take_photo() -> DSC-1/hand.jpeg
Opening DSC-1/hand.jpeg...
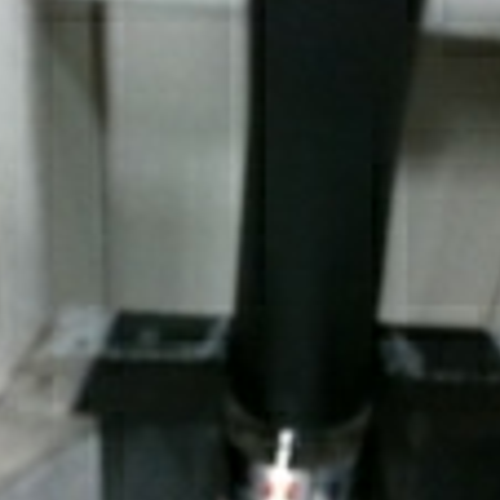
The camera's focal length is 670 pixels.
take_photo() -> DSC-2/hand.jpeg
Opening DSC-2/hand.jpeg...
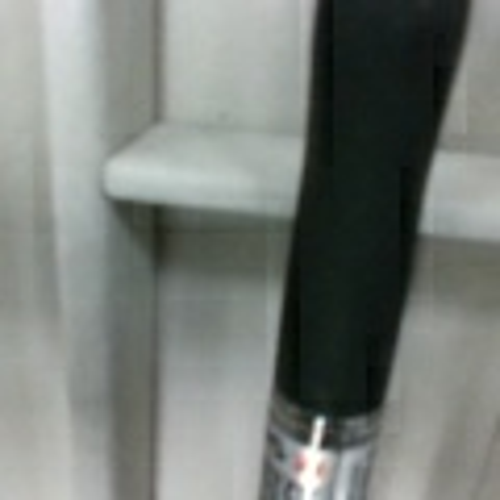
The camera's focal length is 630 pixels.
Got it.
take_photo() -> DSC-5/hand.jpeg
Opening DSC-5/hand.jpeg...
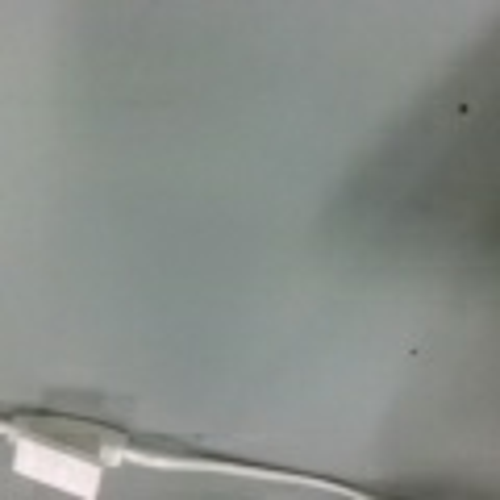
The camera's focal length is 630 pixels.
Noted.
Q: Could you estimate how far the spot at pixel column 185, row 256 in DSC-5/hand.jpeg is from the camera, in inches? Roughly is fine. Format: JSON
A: {"value_in": 10}
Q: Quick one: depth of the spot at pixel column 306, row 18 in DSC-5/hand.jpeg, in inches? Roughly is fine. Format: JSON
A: {"value_in": 8}
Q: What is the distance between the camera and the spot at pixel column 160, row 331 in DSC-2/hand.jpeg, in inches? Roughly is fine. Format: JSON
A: {"value_in": 4}
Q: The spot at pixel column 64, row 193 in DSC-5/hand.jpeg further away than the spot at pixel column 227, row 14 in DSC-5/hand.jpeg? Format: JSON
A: {"value": true}
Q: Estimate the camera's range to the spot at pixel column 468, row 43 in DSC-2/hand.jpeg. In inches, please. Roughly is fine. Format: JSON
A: {"value_in": 3}
